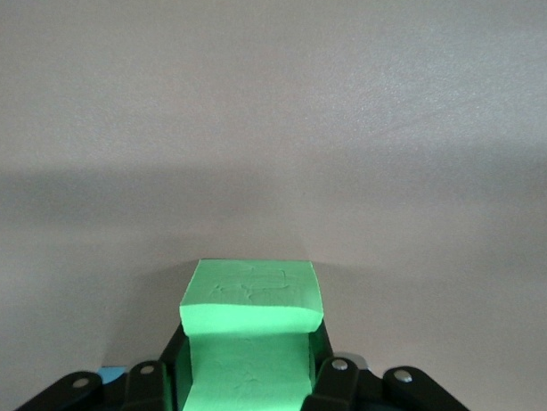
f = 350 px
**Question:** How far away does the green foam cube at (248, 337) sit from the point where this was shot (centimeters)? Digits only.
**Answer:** 13.7

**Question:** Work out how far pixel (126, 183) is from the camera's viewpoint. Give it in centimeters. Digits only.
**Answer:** 18.7

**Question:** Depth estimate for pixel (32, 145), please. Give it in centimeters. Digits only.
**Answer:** 18.4

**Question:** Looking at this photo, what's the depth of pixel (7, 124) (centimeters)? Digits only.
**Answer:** 18.2

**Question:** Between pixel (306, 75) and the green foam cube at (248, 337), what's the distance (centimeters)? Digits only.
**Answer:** 13.0

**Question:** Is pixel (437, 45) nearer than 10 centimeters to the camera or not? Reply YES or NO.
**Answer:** NO.

